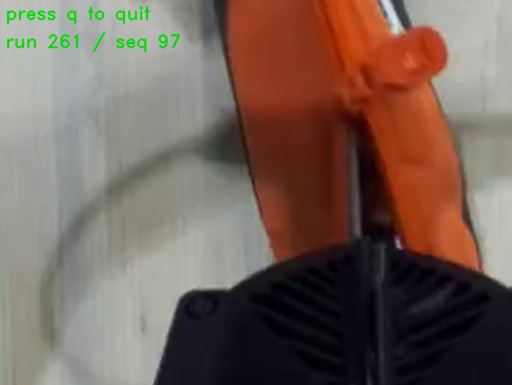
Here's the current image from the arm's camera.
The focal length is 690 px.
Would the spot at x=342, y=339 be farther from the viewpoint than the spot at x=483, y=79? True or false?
False
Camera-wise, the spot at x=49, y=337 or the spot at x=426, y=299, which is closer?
spot at x=426, y=299
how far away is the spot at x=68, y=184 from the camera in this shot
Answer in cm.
34.4
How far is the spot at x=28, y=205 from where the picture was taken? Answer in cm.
34.7
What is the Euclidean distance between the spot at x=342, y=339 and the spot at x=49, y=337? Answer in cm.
22.9
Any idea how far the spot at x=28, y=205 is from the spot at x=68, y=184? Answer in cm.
2.1
